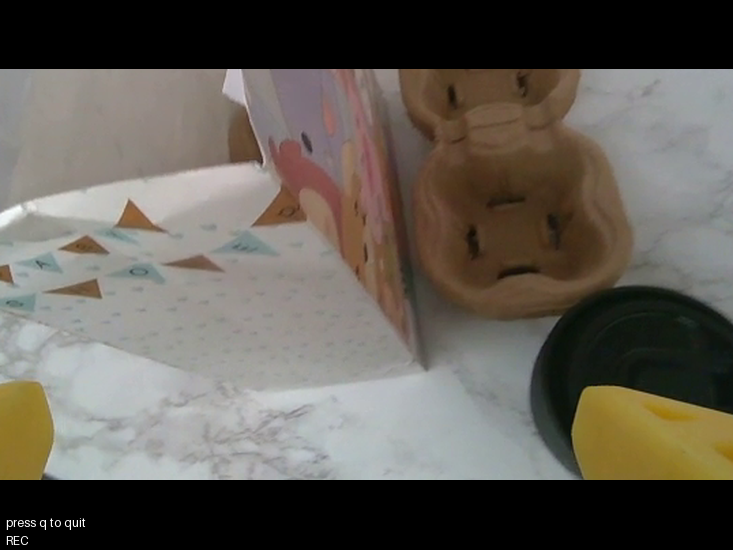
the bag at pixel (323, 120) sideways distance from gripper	3 mm to the right
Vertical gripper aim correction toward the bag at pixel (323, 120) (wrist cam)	up
